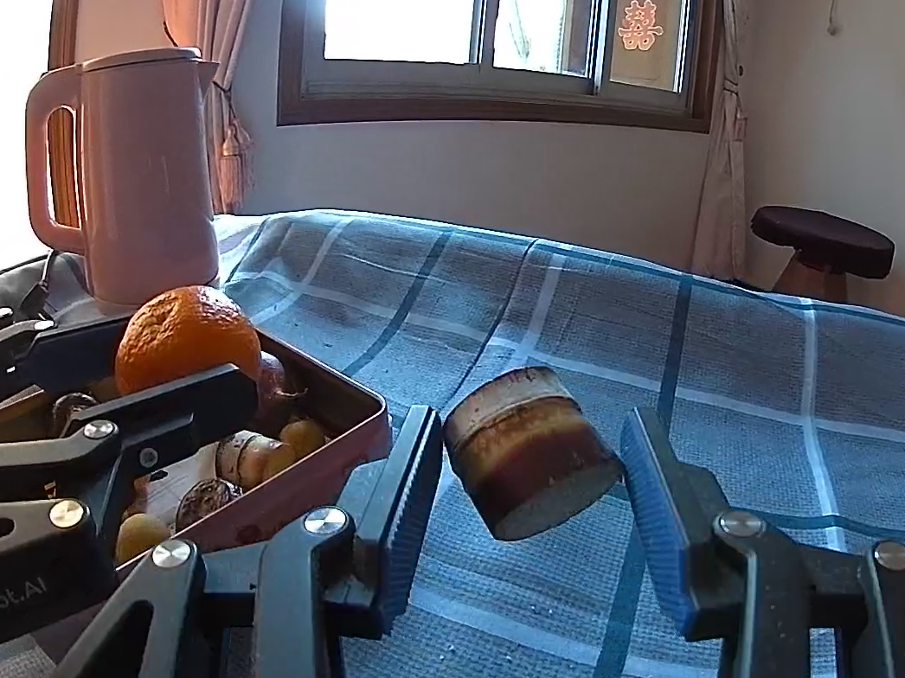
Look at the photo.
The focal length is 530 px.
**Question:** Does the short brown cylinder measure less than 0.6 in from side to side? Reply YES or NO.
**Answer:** NO.

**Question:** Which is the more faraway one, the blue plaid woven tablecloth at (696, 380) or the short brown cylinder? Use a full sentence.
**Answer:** Measured from the camera, the farther of the blue plaid woven tablecloth and the short brown cylinder is the blue plaid woven tablecloth.

